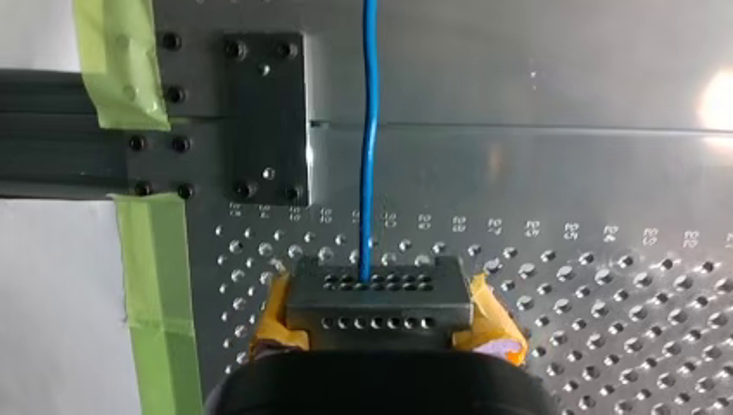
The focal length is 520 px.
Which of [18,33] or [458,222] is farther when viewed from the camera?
[18,33]

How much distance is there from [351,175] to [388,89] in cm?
5.4

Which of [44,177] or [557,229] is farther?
[44,177]

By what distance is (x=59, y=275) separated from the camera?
37.0 centimetres

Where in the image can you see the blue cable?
(372, 130)

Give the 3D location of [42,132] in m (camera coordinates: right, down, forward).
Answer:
(-0.219, -0.060, 0.351)

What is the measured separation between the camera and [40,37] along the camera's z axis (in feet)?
1.043

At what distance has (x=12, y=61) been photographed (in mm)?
326

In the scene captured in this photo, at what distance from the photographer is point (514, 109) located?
276 mm

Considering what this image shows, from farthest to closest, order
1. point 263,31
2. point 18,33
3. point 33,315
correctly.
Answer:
point 33,315, point 18,33, point 263,31

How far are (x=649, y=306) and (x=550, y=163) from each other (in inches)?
3.83

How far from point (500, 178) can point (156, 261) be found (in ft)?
0.752

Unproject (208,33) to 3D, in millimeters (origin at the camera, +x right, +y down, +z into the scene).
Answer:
(-92, -108, 300)

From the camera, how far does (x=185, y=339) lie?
14.23 inches

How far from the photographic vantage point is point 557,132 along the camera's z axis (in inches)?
10.81

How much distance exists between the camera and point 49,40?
31.7cm

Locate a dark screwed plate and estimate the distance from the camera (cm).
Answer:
(263, 116), 30.3 cm

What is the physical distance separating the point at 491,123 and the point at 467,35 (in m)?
0.047

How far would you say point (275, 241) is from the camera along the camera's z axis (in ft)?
1.072
